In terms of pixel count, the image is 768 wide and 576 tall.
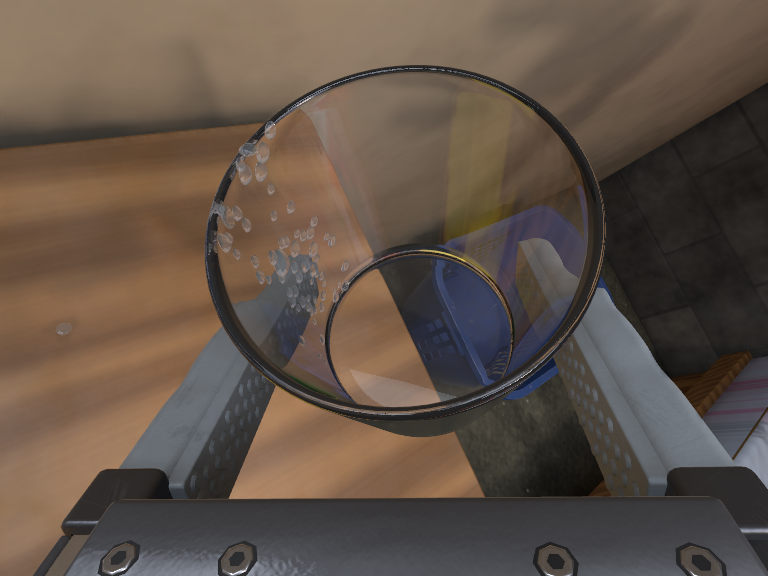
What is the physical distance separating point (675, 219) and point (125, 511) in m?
1.903

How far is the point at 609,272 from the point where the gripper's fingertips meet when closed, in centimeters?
188.9

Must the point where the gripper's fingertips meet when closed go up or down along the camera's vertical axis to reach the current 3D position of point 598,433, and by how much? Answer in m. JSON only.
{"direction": "down", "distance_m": 0.036}

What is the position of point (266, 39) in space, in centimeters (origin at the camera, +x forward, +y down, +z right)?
(30.0, -16.1, -7.6)

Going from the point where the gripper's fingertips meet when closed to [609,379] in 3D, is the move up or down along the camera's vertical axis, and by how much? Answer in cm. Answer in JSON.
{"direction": "down", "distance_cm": 2.6}

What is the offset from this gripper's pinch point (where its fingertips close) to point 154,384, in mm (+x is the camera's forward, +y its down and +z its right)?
(104, 64, -145)

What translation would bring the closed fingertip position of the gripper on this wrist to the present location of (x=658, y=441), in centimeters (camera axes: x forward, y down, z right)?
(-9.1, 3.3, 3.5)

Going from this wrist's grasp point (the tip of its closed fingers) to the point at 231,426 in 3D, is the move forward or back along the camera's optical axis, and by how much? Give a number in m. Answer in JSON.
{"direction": "back", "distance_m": 0.068}

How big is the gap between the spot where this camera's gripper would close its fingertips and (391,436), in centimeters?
20.2

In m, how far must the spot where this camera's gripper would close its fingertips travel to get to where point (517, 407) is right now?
1.327

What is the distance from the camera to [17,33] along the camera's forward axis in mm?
224

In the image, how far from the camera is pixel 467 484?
352mm

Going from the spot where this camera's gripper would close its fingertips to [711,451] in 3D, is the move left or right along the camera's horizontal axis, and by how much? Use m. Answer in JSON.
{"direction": "right", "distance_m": 0.042}

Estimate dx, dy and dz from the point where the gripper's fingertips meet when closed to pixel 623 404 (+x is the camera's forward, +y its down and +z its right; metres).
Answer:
(-0.081, 0.029, 0.034)

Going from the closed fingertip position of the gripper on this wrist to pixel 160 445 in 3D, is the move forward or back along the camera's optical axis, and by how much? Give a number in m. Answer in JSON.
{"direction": "back", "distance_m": 0.080}

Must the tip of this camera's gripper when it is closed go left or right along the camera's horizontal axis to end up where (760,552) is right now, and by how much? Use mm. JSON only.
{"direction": "right", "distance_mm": 38}

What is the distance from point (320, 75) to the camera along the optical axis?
14.26 inches

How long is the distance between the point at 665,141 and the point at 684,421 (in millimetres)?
1794

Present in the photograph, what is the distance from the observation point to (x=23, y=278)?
257 mm

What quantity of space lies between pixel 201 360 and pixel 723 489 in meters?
0.104
